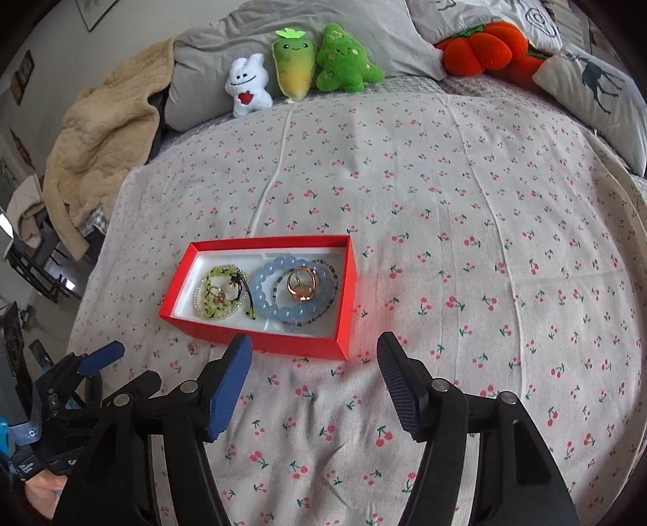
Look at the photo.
Let me know the depth of point (x=484, y=94). Measure in centimetres.
roughly 36.1cm
please estimate depth for point (x=218, y=171)
Measure in centimetres.
roughly 42.3cm
Could you check if point (x=410, y=421) is closer to the camera than 4.8cm? (Y/N)
N
What depth would a depth sensor at the camera report for point (x=336, y=76)? Measure in centimetres.
roughly 45.9cm
Could you work out the distance between point (x=238, y=246) and point (x=484, y=94)? Measure in centimetres.
roughly 61.9cm
How much distance separates the camera from point (x=238, y=246)? Measure in centimetres.
roughly 24.6cm
which one is more distant point (x=288, y=399) or point (x=222, y=234)
point (x=222, y=234)
